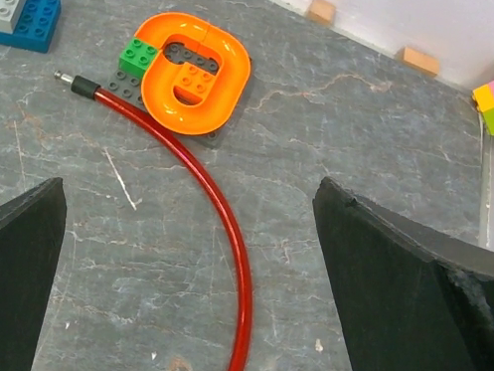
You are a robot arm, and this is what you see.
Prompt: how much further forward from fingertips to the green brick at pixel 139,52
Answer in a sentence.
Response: I'd say 26.6 cm.

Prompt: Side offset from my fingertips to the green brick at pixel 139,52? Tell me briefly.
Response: 5.5 cm to the left.

